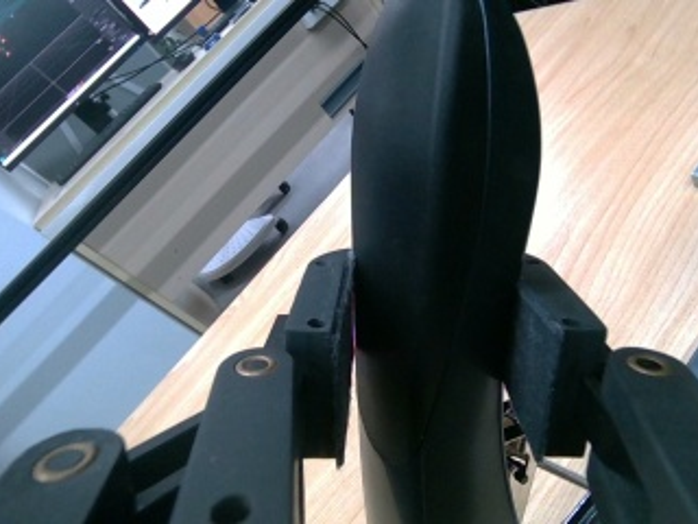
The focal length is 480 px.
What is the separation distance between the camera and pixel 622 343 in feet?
0.80

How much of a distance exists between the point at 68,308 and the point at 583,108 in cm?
138.1

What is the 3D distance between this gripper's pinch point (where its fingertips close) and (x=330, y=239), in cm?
40.7

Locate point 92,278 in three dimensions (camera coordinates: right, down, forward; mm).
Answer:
(-708, 45, 1346)

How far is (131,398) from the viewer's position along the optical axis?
1.49 metres

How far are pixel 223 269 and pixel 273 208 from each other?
418 mm

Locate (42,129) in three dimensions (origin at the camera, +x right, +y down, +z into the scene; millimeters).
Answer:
(-998, -431, 1591)

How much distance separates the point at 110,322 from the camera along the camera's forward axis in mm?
1399

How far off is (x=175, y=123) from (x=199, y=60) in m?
0.41

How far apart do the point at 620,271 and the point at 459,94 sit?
251 mm

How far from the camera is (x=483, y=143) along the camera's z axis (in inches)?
2.77

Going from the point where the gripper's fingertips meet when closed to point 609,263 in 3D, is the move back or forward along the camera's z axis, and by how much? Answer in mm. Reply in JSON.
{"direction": "forward", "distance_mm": 167}

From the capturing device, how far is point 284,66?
1.48 metres

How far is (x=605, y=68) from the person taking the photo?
39.7cm

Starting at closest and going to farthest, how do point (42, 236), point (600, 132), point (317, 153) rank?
point (600, 132), point (42, 236), point (317, 153)

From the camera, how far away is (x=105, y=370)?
1.43 m

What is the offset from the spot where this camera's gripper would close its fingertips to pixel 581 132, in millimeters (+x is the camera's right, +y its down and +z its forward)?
(170, -111, 255)

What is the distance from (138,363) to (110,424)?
21.1cm

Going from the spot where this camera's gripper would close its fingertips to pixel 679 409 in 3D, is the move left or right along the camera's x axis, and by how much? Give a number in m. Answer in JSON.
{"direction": "right", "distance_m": 0.026}

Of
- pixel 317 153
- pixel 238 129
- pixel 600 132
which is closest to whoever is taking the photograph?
pixel 600 132

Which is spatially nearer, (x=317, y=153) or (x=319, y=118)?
(x=319, y=118)

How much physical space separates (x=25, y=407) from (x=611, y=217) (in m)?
1.57

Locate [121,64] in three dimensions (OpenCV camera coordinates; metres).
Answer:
(-0.769, -0.669, 1.636)

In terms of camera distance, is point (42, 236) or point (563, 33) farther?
point (42, 236)

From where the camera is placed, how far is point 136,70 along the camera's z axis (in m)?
1.73

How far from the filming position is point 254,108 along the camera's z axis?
1486 millimetres

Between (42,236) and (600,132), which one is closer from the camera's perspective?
(600,132)
